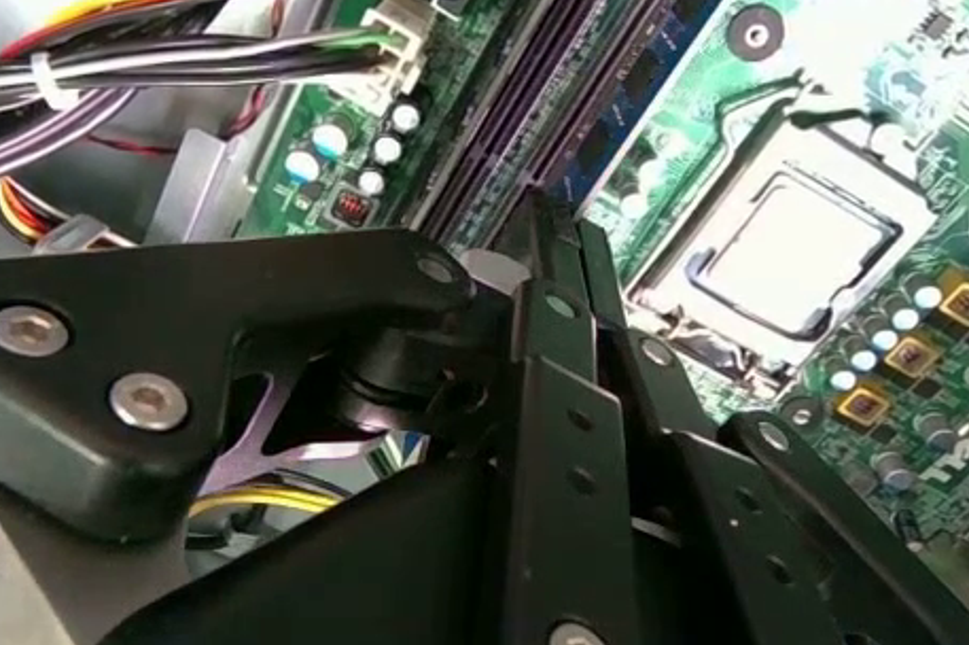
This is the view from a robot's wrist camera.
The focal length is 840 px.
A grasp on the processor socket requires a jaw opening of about 66 millimetres.
